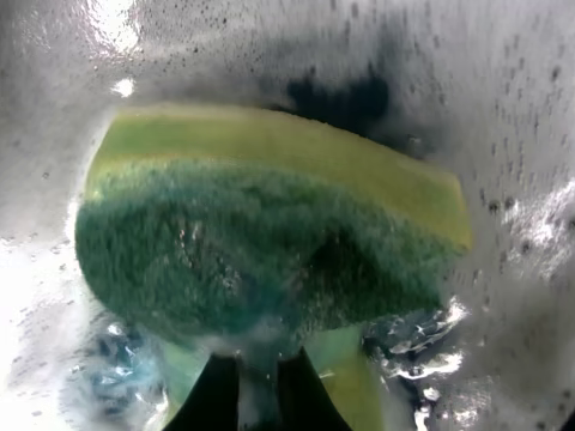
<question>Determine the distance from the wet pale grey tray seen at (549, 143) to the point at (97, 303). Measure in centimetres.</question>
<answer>11.8 cm</answer>
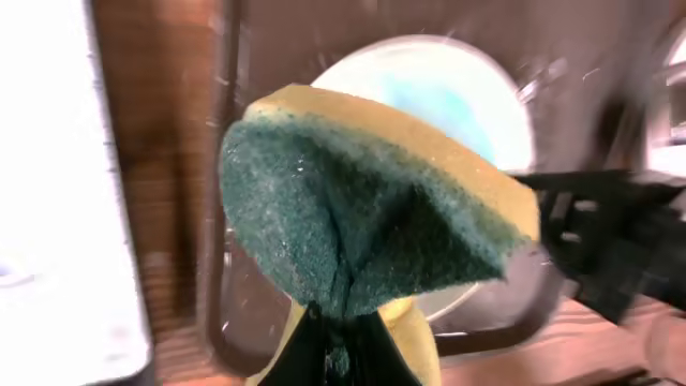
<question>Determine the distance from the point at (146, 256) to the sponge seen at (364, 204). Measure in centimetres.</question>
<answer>16.4 cm</answer>
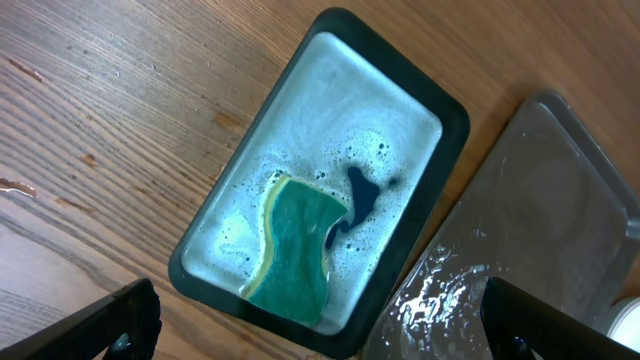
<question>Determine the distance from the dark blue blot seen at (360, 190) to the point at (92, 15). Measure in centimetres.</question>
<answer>27.1 cm</answer>
